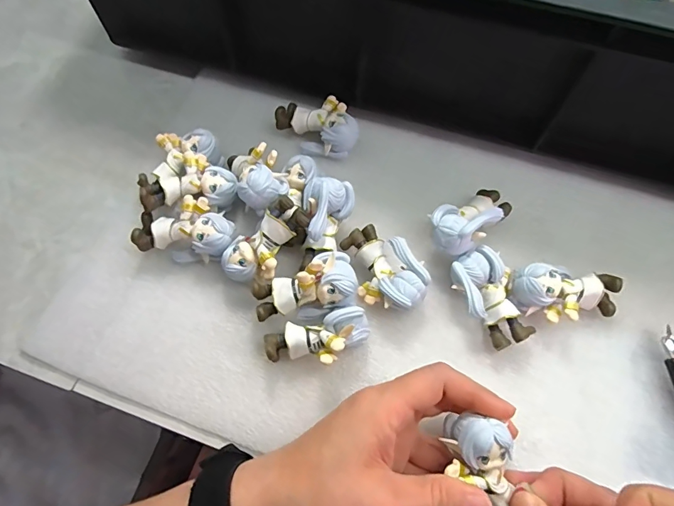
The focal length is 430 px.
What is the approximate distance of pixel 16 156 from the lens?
33.6cm

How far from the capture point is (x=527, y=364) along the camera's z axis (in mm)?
269

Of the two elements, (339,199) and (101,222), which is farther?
(101,222)

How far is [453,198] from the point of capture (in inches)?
12.74

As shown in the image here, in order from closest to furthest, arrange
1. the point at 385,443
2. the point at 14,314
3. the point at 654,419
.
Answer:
the point at 385,443 < the point at 654,419 < the point at 14,314

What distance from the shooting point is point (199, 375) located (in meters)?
0.265

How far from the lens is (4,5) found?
40.0 centimetres

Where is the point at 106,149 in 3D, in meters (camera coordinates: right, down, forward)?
(-0.183, -0.082, 0.339)

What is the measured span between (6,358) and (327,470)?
22.5 cm

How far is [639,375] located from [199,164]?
1.029 feet

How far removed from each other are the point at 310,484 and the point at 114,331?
16.8 centimetres

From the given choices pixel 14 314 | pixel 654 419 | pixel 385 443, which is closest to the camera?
pixel 385 443

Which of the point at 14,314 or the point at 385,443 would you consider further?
the point at 14,314

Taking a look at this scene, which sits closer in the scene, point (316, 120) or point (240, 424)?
point (240, 424)

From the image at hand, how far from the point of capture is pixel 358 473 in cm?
19.4

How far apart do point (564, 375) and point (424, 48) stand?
0.233m

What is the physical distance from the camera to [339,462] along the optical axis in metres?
0.194

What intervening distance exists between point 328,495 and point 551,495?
4.35 inches

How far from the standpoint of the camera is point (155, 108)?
354 millimetres

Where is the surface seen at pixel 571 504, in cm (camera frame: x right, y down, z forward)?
(11.3, 12.1, 20.6)

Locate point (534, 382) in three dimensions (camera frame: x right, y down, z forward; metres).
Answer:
(0.123, 0.080, 0.265)

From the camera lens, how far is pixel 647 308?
0.914ft

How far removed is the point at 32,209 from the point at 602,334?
40.9 centimetres
